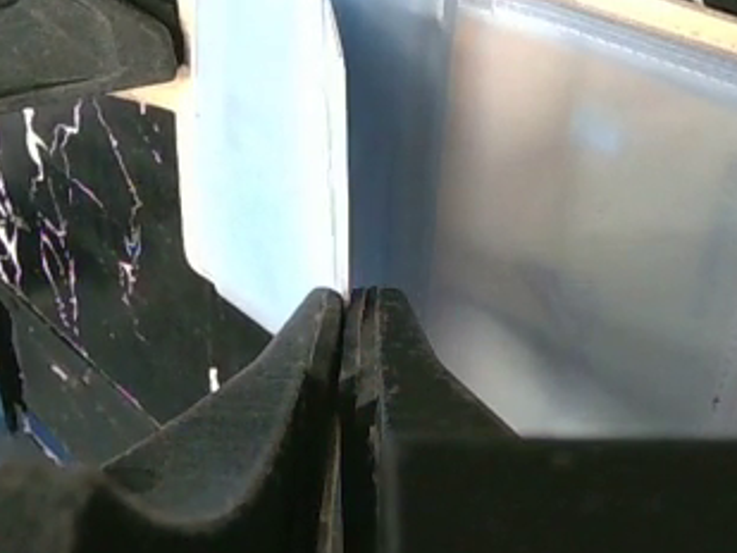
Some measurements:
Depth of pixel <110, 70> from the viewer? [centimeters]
~20.2 centimeters.

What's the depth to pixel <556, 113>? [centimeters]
~14.5 centimeters.

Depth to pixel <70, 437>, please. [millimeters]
~381 millimeters.

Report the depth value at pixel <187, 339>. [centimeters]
~27.1 centimeters.

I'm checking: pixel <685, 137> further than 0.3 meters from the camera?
Nope.

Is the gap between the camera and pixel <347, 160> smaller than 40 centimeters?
Yep.

